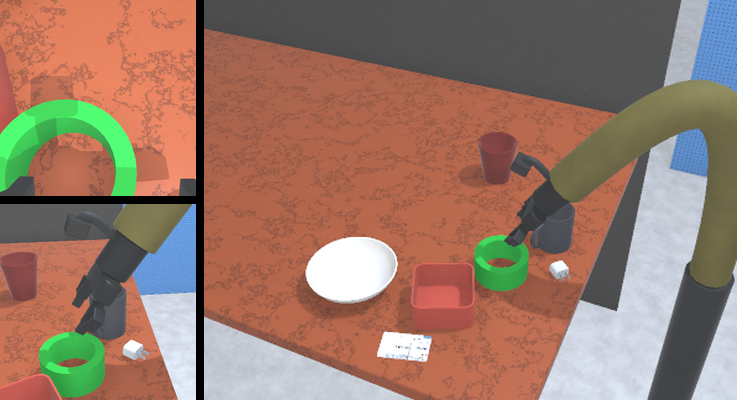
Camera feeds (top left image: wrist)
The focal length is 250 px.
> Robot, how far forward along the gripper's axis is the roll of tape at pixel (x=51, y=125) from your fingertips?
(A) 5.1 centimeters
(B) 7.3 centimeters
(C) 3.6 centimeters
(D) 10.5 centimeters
B
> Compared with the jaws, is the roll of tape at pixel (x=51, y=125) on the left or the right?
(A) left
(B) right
A
